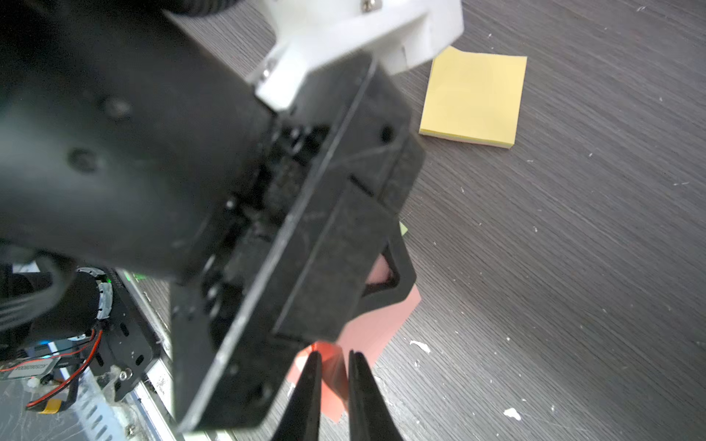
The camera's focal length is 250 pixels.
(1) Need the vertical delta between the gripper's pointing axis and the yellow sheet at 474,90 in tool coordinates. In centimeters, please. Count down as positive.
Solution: -8.8
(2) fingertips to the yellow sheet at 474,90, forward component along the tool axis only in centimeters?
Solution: 17.4
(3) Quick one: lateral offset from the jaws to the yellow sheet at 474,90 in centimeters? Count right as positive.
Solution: 11.3
